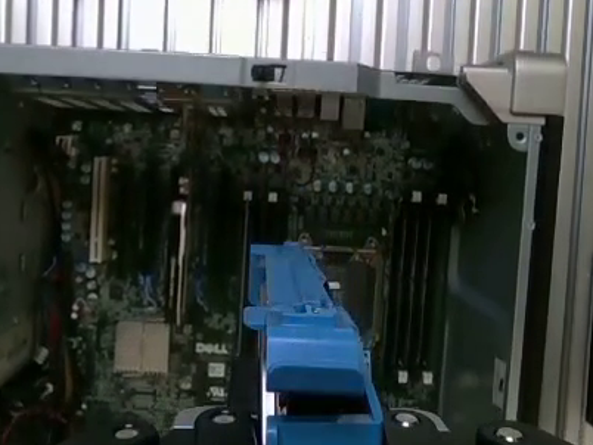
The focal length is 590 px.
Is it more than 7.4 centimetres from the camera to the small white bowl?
I'd need a view that shows the small white bowl, and this one doesn't.
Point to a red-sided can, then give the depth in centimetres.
I can't answer that: there isn't a red-sided can in the photo.
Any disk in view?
Yes
